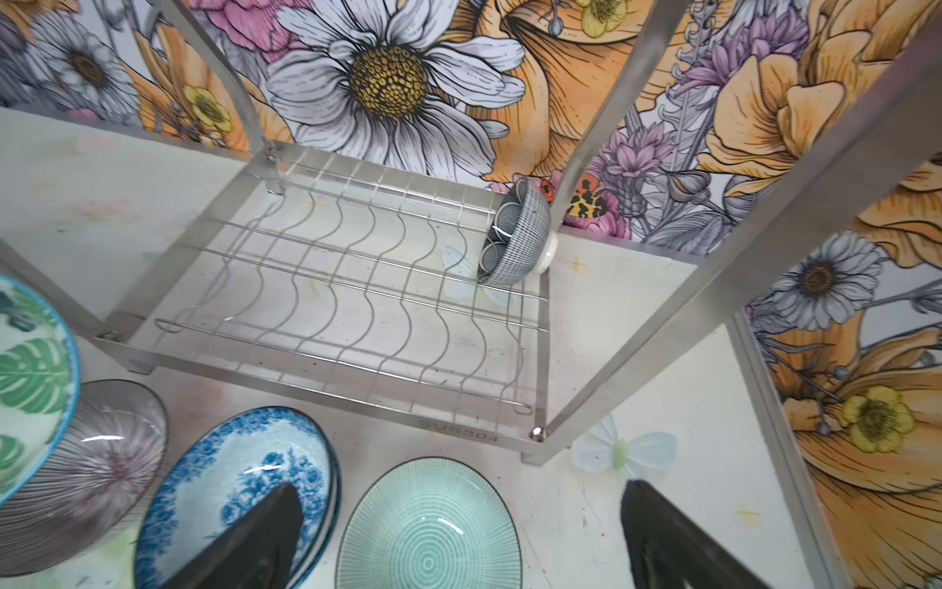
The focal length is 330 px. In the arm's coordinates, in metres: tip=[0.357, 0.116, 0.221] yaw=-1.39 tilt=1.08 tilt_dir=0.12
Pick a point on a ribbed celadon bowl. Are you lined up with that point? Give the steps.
Ribbed celadon bowl: at (430, 532)
Spot straight below the gripper: (429, 536)
Error right in the picture ≈ 0.000 m
Error up in the picture ≈ 0.002 m
Picture right, in the arm's axes = (cos(yaw), sin(yaw)) = (cos(-1.39), sin(-1.39)) = (0.180, -0.984)
Picture up, in the arm's axes = (-sin(yaw), cos(yaw)) = (0.984, 0.180)
Move = error right * picture right + error up * picture up = 0.000 * (0.180, -0.984) + 0.002 * (0.984, 0.180) = (0.002, 0.000) m
Target = tip + move = (0.357, 0.116) + (0.002, 0.000) = (0.359, 0.116) m
Length of the move = sqrt(0.002^2 + 0.000^2) = 0.002 m
Lined up (within 0.02 m)? 0.002 < 0.02, so yes
